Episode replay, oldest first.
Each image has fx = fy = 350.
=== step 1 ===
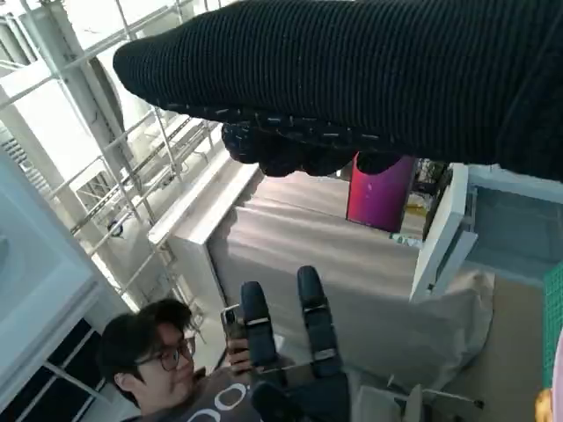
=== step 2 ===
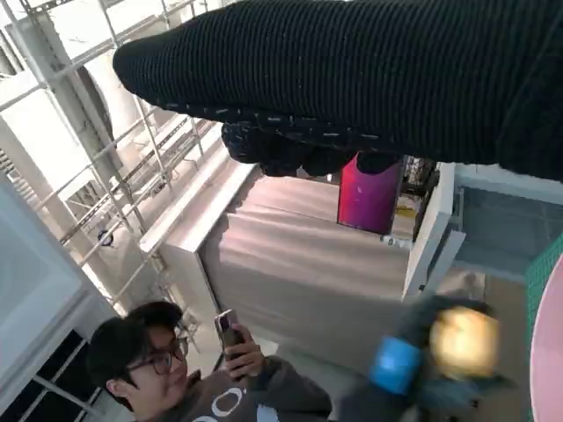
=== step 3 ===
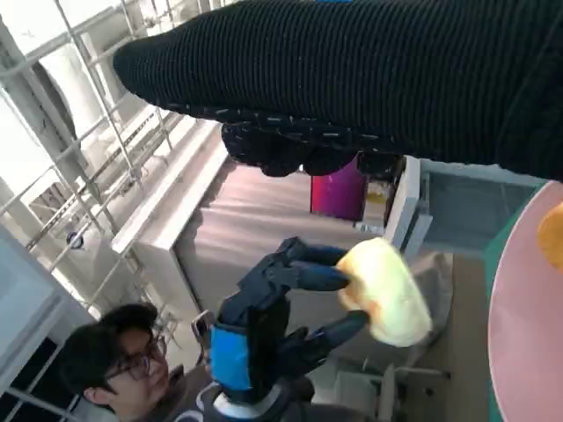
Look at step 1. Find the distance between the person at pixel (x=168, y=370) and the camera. 638 millimetres.
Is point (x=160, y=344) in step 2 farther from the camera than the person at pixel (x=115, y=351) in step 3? Yep.
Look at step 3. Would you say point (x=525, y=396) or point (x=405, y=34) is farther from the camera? Point (x=525, y=396).
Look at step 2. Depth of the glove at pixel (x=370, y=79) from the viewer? 66 millimetres.
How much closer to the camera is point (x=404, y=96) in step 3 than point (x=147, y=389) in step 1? 564 millimetres.
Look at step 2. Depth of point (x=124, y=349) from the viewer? 659 millimetres.
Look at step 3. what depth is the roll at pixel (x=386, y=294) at 271 millimetres.
